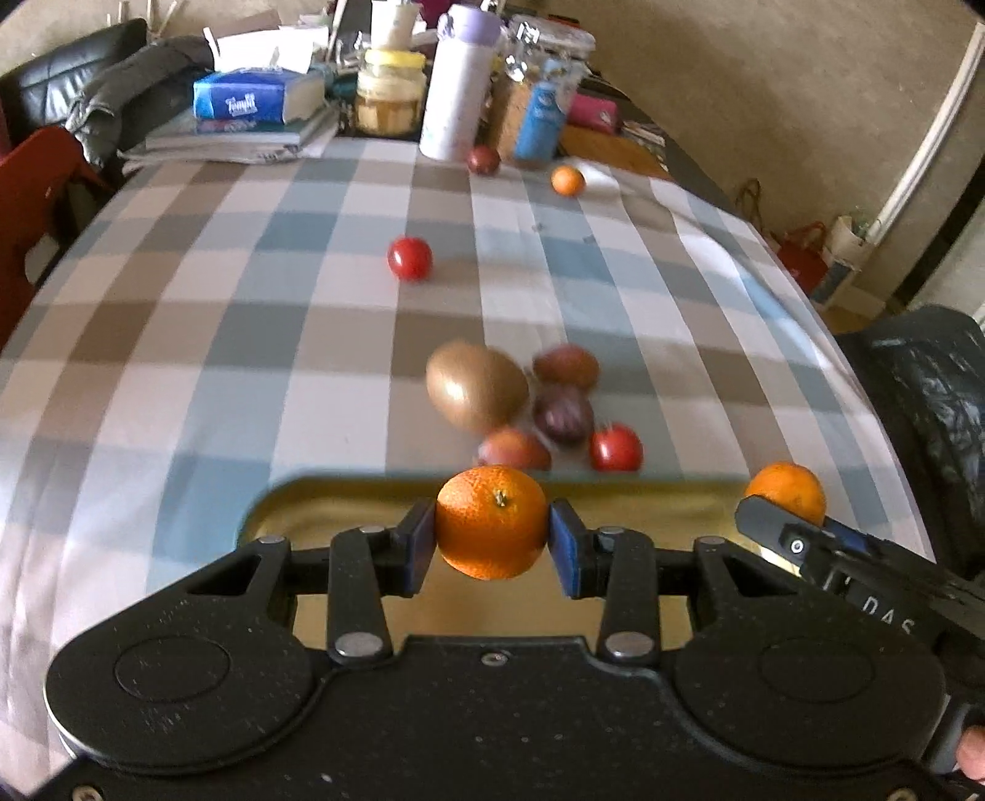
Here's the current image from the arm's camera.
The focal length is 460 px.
Operator: What's the grasp width for the kiwi located at x=478, y=386?
Robot: ~6.1 cm
Operator: If I'm looking through this camera, how far away is the yellow tray located at x=345, y=503?
Robot: ~22.3 cm
Operator: Work out how far the yellow tray located at x=345, y=503 is from the tomato located at x=616, y=447.
Robot: ~15.2 cm
